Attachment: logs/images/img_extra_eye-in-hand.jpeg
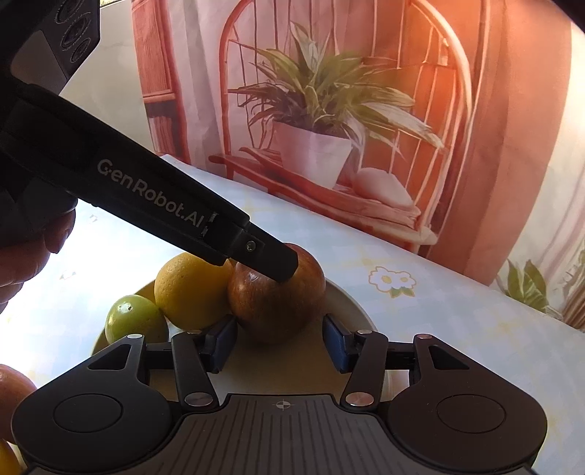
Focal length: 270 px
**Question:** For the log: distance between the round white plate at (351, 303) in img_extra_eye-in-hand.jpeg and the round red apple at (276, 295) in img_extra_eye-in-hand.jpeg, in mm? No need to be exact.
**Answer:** 82 millimetres

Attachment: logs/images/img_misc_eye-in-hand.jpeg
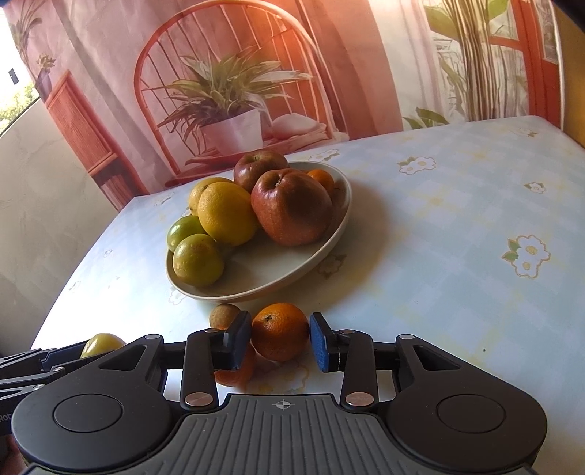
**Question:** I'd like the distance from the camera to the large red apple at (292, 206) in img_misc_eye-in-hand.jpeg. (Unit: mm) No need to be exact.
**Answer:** 208 millimetres

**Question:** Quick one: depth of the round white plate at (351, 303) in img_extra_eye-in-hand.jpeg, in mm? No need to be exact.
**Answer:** 187 millimetres

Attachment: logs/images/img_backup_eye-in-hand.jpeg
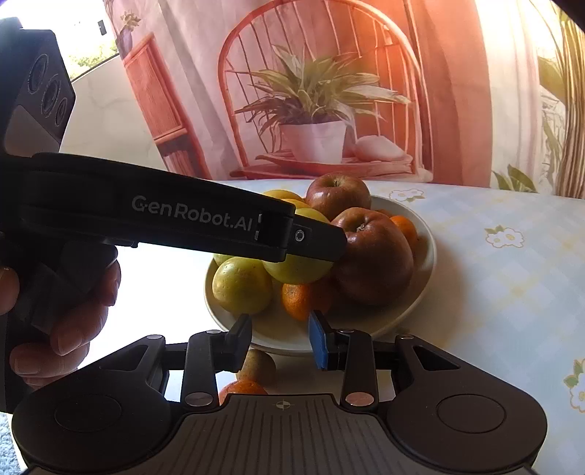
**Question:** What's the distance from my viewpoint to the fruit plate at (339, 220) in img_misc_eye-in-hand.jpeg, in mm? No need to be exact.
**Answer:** 227 millimetres

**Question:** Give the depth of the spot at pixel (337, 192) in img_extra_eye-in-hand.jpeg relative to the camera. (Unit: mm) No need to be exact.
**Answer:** 403 millimetres

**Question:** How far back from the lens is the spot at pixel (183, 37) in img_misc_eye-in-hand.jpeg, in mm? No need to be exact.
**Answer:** 374 millimetres

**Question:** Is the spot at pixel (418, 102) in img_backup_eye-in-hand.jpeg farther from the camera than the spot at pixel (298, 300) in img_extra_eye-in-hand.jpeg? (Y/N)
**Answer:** Y

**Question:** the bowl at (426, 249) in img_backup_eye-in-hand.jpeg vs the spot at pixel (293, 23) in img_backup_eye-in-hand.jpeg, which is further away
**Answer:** the spot at pixel (293, 23) in img_backup_eye-in-hand.jpeg

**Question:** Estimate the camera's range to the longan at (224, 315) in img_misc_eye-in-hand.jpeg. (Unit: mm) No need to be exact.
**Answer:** 178 millimetres

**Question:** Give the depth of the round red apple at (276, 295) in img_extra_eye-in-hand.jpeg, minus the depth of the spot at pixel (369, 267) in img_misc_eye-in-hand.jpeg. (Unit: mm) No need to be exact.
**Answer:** -77 millimetres

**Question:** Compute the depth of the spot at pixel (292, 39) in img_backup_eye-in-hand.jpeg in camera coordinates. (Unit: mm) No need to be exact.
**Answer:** 368 millimetres

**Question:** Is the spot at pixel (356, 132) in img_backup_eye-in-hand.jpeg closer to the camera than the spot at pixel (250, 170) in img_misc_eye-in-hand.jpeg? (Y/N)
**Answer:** N

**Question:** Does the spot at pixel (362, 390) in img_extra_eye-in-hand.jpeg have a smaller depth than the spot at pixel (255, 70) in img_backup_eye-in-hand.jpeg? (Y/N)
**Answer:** Y

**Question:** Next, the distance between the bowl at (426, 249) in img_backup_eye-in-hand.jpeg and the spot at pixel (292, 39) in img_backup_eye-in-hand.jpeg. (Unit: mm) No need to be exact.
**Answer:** 419 millimetres

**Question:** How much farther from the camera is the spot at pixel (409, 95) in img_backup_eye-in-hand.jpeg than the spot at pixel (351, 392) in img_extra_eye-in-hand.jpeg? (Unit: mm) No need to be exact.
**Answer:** 286 millimetres

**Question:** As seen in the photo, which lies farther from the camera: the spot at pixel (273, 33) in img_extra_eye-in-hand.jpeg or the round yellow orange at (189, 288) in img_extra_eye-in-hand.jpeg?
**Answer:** the spot at pixel (273, 33) in img_extra_eye-in-hand.jpeg

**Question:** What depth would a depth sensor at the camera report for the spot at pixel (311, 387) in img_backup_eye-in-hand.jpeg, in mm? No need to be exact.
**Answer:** 160 millimetres

